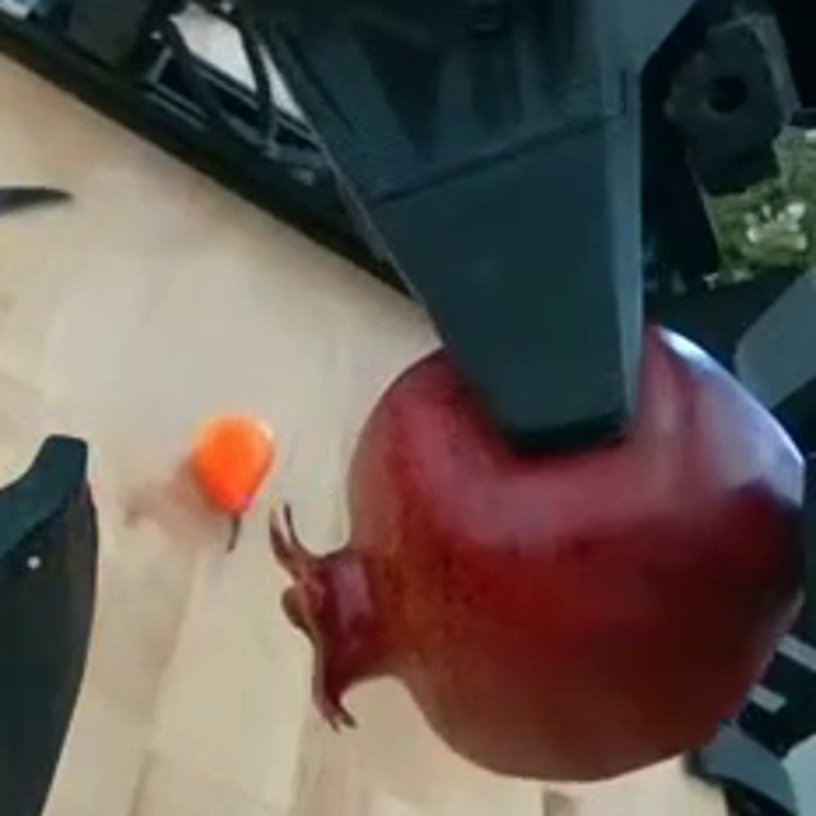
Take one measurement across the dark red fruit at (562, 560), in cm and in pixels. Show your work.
Real size ≈ 5.0 cm
Edges: (284, 592), (799, 534)
Apparent size = sqrt((799 - 284)^2 + (592 - 534)^2) = 518 px
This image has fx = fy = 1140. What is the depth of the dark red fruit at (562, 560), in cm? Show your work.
Depth = focal length * real size / apparent size = 1140 * 5.0 / 518 = 11.0 cm
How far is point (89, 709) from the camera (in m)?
0.313
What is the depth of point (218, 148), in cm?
55.0
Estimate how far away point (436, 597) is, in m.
0.105
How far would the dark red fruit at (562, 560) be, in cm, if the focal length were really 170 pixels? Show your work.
Depth = focal length * real size / apparent size = 170 * 5.0 / 518 = 1.6 cm
